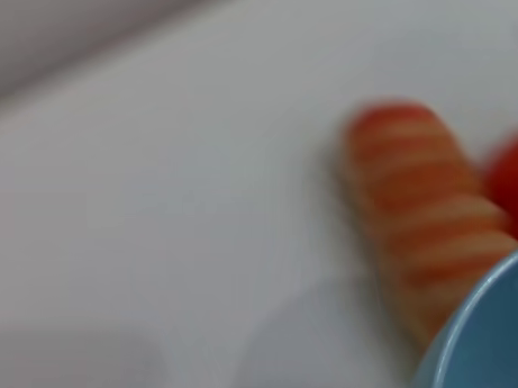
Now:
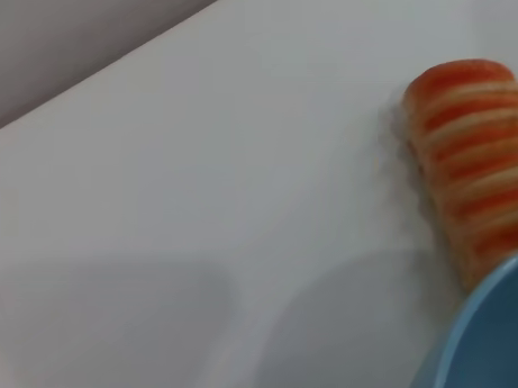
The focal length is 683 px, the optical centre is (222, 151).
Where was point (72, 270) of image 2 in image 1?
out of view
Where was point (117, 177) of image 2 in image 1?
[24, 177]
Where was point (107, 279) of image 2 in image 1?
[6, 280]
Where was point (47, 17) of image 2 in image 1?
out of view
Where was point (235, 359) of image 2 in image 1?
[139, 365]
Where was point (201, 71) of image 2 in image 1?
[119, 79]
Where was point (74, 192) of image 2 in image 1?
out of view
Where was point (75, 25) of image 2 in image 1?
out of view
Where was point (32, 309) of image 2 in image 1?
out of view
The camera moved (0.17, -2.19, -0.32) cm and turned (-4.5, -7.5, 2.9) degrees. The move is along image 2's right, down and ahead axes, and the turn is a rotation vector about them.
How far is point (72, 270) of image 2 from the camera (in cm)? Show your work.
Same point in image 1: out of view, so can't triangulate
Depth by eye ≈ 30.2 cm
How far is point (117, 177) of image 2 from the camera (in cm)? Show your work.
Same point in image 1: (24, 177)
Lens distortion: small
Without the rotation = (24, 177) rotated by (4.5, 7.5, -2.9) degrees = (118, 131)
Disparity in y = 131 − 177 = -46 px
Pixels from centre = 131 − 151 = -20 px
Depth = (focal length × move down − pixels from centre × move ahead) ÷ disparity = (683 × (-2.19) − (-20) × (-0.32)) ÷ (-46) = (-1495.77 − 6.4) ÷ (-46) = -1502.17 ÷ (-46) = 32.7 cm
